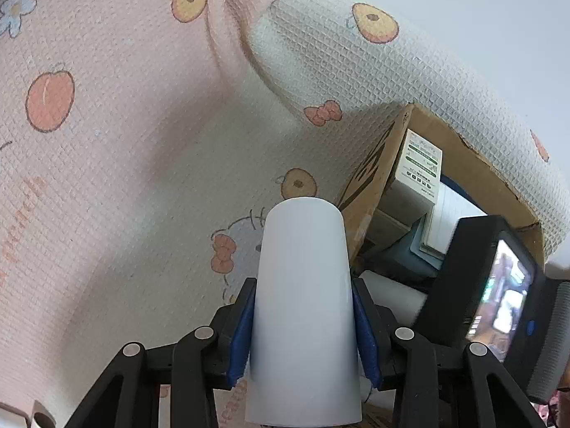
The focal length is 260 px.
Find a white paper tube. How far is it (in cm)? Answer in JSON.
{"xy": [302, 360], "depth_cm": 8.3}
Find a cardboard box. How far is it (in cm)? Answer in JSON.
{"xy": [463, 164], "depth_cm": 24.2}
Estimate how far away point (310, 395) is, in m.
0.076
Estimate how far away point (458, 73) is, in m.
0.203
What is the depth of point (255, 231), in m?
0.327
